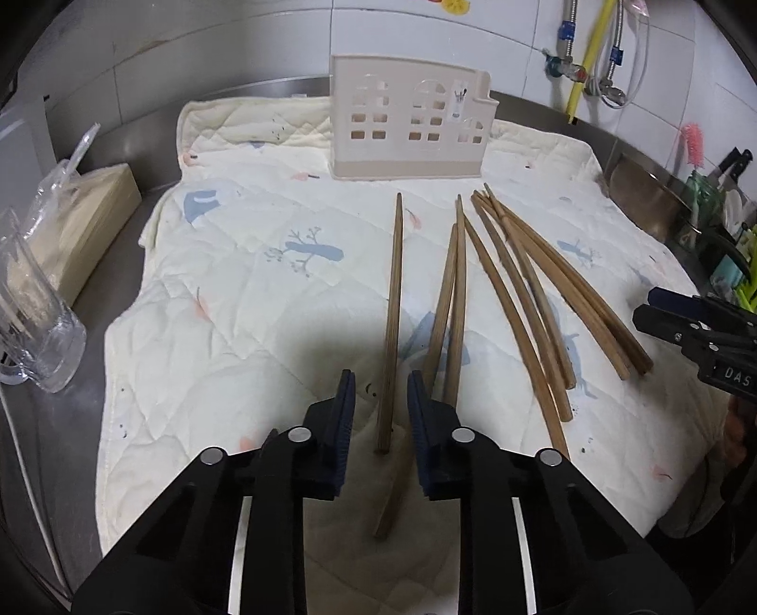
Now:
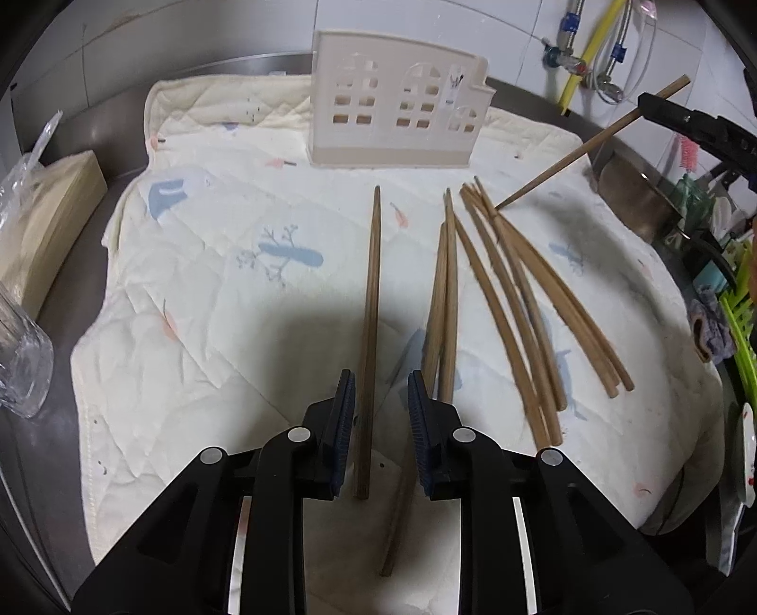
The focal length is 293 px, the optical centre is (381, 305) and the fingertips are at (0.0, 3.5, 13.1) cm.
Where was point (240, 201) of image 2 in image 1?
[268, 208]
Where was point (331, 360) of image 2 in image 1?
[350, 337]
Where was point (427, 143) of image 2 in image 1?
[439, 155]
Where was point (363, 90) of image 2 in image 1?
[376, 107]
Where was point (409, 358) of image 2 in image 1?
[419, 336]
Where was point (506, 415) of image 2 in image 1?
[515, 390]
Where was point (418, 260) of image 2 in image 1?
[430, 255]
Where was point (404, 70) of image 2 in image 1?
[412, 88]
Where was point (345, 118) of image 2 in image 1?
[361, 134]
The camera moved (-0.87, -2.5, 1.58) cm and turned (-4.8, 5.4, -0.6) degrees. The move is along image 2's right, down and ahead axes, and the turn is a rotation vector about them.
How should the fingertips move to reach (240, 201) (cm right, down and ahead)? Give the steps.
Match in image 1: (268, 208)
Lens distortion: too large to triangulate
Depth ≈ 21.6 cm
Right of the camera ≈ -12.0 cm
Down from the camera ≈ -8.9 cm
From the fingertips = (right, down, depth) − fingertips = (-12.0, -8.9, 21.6) − (0.0, 3.5, 13.1) = (-12.0, -12.4, 8.5) cm
If I closed now, would that point be between the fingertips? no
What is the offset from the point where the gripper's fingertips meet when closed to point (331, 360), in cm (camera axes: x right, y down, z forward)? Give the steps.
Match in image 1: (350, 337)
Lens distortion: small
Corrected for the turn = (350, 337) rotated by (4.8, -5.4, 0.6) degrees = (322, 312)
Shift in y = 312 − 360 = -48 px
Pixels from centre = 312 − 305 = 7 px
Depth = (focal length × move down − pixels from centre × move ahead) / shift = (293 × (-2.5) − 7 × 1.58) / (-48) = (-732.5 − 11.06) / (-48) = -743.56 / (-48) = 15.5 cm
Right of the camera = (x − centre x) × depth / focal length = (331 − 381) × 15.5 / 293 = -2.6 cm
Down from the camera = (y − centre y) × depth / focal length = (360 − 305) × 15.5 / 293 = 2.9 cm
From the fingertips = (right, down, depth) − fingertips = (-2.6, 2.9, 15.5) − (0.0, 3.5, 13.1) = (-2.6, -0.6, 2.4) cm
If I closed now, would that point be between the fingertips? no
